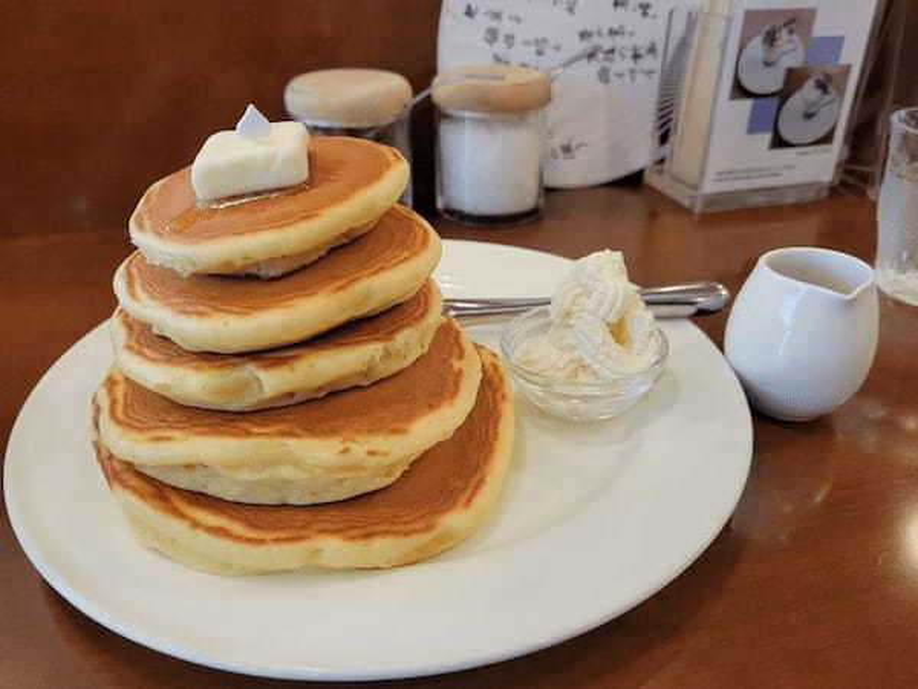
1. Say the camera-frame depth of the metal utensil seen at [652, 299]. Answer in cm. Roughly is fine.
Around 54 cm.
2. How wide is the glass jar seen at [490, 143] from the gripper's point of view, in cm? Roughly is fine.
Close to 5 cm.
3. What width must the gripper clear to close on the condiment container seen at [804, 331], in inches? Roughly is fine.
About 2 in across.
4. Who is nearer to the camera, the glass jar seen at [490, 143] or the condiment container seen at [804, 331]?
Closer: the condiment container
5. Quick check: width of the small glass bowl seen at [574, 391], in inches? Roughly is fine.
Close to 2 in.
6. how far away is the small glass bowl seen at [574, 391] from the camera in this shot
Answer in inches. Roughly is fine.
19 in from the camera.
